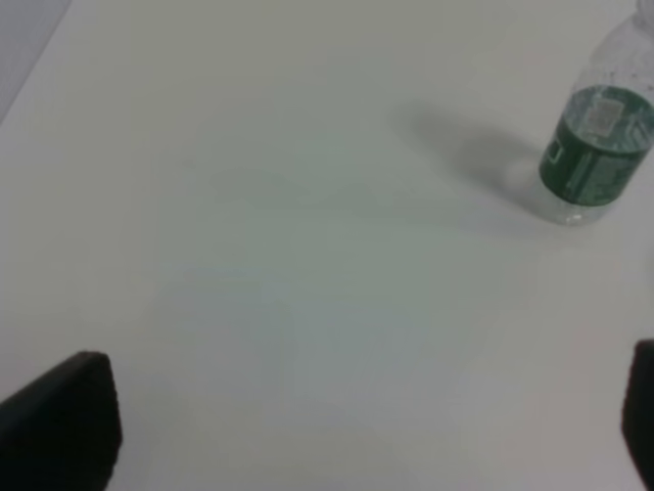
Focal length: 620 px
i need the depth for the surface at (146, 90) 47.6 centimeters
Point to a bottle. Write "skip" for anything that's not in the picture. (599, 143)
